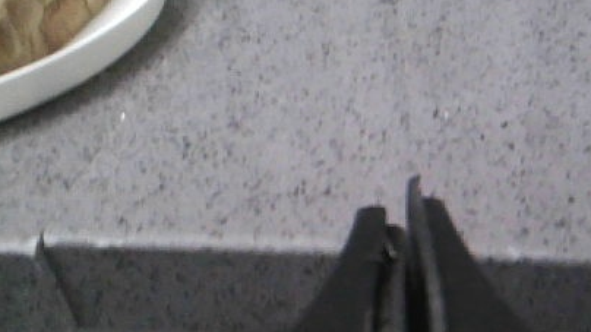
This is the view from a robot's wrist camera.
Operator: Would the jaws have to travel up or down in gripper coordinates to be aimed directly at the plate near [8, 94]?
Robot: Down
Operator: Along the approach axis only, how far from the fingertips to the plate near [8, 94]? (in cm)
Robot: 12.4 centimeters
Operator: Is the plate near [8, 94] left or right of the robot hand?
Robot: Left
